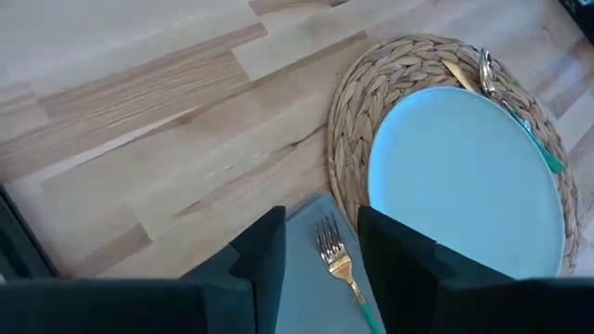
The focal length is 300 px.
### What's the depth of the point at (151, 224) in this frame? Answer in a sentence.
The camera is separated from the point at (151, 224) by 0.260 metres.

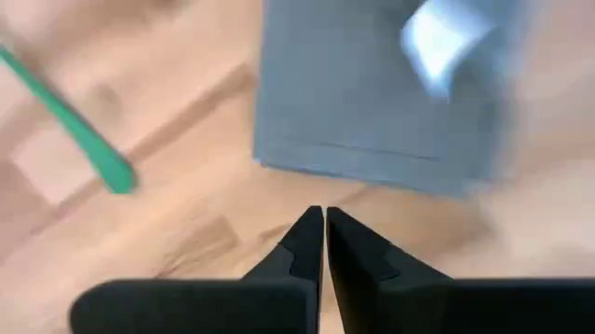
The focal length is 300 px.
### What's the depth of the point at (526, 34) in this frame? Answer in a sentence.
The camera is separated from the point at (526, 34) by 0.156 metres.

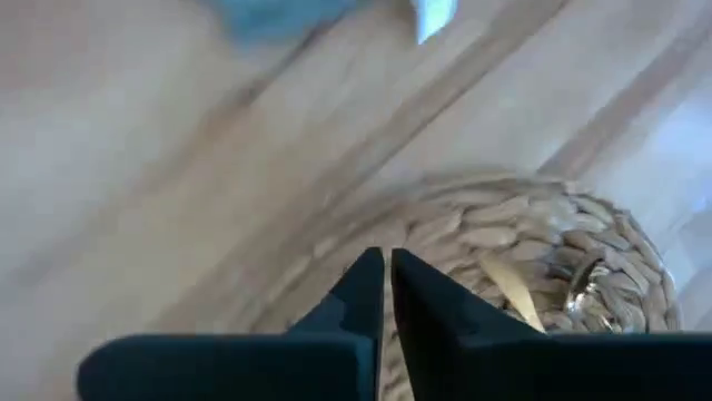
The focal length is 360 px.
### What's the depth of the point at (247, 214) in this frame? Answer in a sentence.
The camera is separated from the point at (247, 214) by 0.176 metres.

